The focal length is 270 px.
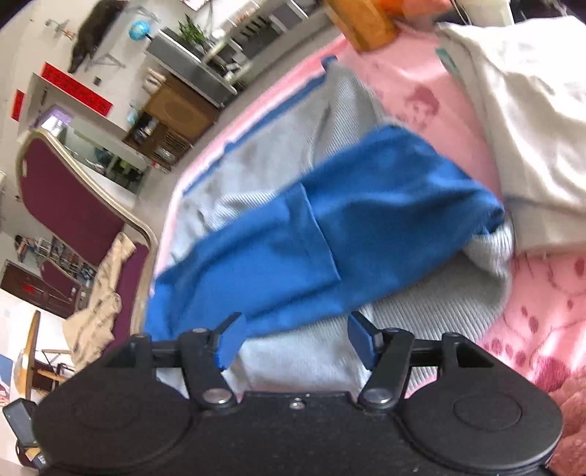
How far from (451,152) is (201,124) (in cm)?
239.2

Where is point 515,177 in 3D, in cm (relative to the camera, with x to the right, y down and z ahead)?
(12.6, -4.4, 11.7)

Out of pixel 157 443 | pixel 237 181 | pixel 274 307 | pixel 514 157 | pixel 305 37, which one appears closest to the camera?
pixel 157 443

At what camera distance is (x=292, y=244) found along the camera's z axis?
0.801ft

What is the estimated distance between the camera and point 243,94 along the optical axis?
2.02 m

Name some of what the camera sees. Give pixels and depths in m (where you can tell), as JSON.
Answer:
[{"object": "brown wooden cabinet", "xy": [175, 113], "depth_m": 1.967}, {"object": "folded white cloth", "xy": [530, 121]}]

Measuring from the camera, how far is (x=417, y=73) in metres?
0.25

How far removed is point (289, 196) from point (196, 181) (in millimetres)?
370

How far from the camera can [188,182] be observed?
23.19 inches

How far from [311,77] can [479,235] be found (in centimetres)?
43.0

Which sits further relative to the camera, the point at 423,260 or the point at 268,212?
the point at 268,212

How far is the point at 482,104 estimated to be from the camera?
14.5cm

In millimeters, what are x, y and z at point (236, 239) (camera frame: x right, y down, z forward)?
(-64, -14, 274)

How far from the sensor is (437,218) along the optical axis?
0.504 ft

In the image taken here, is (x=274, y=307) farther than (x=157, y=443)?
Yes

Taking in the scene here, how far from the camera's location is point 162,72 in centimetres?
176.1

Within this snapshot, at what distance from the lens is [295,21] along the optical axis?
4.979 ft

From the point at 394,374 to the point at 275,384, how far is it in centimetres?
16.3
